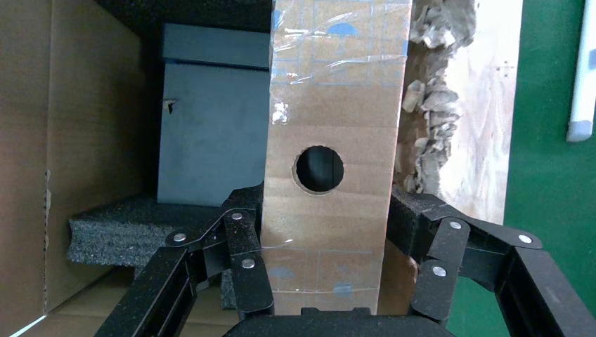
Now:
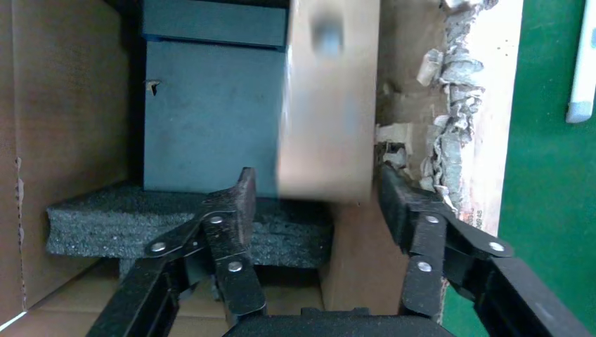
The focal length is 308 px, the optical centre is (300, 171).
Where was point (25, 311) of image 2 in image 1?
[45, 315]
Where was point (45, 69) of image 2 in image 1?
[74, 90]
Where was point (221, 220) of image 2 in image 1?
on the gripper
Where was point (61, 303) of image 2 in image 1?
[78, 309]
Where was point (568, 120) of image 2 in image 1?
[568, 139]
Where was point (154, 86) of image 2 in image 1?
[170, 105]
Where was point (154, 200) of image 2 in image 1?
[168, 212]
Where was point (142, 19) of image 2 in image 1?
[162, 44]
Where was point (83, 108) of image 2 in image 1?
[105, 125]
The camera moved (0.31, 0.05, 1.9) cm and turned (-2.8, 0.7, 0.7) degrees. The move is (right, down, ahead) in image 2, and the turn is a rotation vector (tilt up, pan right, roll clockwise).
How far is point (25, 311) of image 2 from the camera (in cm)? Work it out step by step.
Same point in image 1: (45, 315)
Lens distortion: small
Without the rotation = (45, 315) rotated by (2.8, -0.7, -0.7) degrees = (46, 301)
Parallax in x = 46 − 25 = 21 px
Pixels from centre = 46 − 300 = -254 px
Depth = (focal length × move right − pixels from centre × move ahead) ÷ parallax = (308 × 0.31 − (-254) × 1.9) ÷ 21 = (95.48 − (-482.6)) ÷ 21 = 578.08 ÷ 21 = 27.5 cm
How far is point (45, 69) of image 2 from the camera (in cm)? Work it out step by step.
Same point in image 1: (74, 90)
Lens distortion: small
Without the rotation = (74, 90) rotated by (2.8, -0.7, -0.7) degrees = (64, 76)
Parallax in x = 64 − 45 = 19 px
Pixels from centre = 64 − 300 = -236 px
Depth = (focal length × move right − pixels from centre × move ahead) ÷ parallax = (308 × 0.31 − (-236) × 1.9) ÷ 19 = (95.48 − (-448.4)) ÷ 19 = 543.88 ÷ 19 = 28.6 cm
